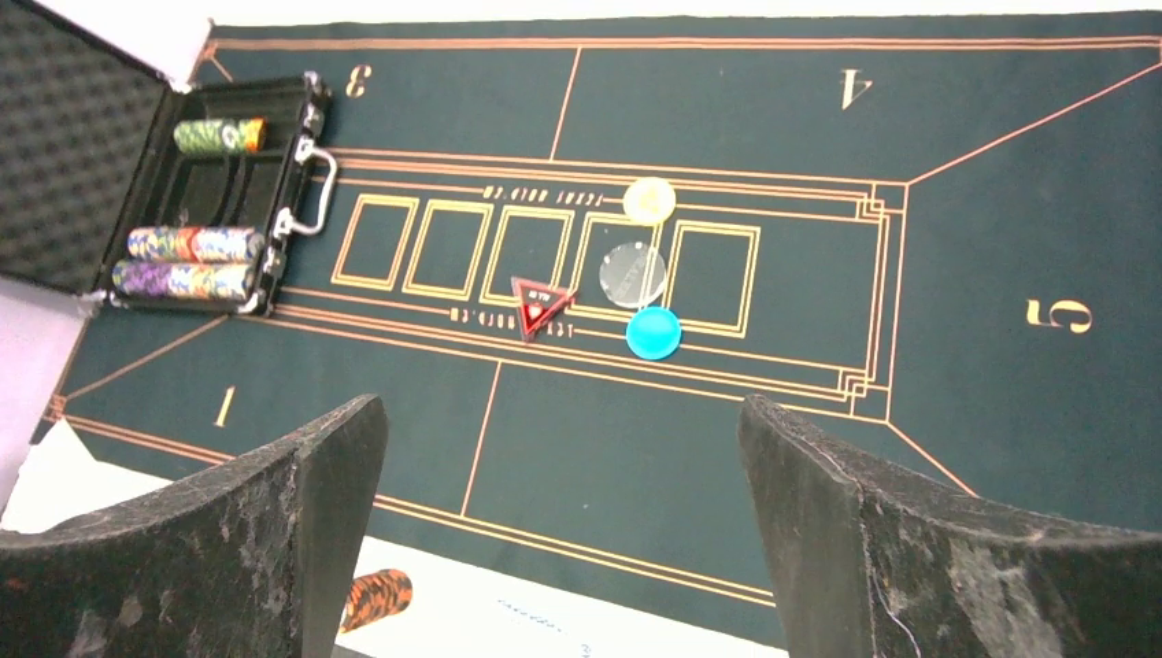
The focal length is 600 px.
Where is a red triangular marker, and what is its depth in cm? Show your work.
Location: (543, 300)
Opposite edges: (518, 309), (572, 298)
Size in the image = sqrt((572 - 518)^2 + (309 - 298)^2) = 55 px
Actual size: about 5.5 cm
Distance from the camera = focal length * actual size / size in the image = 600 * 5.5 / 55 = 60.0 cm
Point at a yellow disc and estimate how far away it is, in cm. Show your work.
Location: (651, 199)
Opposite edges: (622, 200), (674, 200)
Size in the image = 674 - 622 = 52 px
Actual size: about 5.2 cm
Distance from the camera = focal length * actual size / size in the image = 600 * 5.2 / 52 = 60.0 cm
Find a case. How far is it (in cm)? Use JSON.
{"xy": [103, 178], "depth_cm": 69.6}
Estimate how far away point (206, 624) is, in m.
0.079
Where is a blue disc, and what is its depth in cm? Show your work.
Location: (655, 328)
Opposite edges: (626, 333), (681, 333)
Size in the image = 681 - 626 = 55 px
Actual size: about 5.0 cm
Distance from the camera = focal length * actual size / size in the image = 600 * 5.0 / 55 = 54.5 cm
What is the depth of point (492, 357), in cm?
58.3
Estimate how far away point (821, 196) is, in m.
0.550
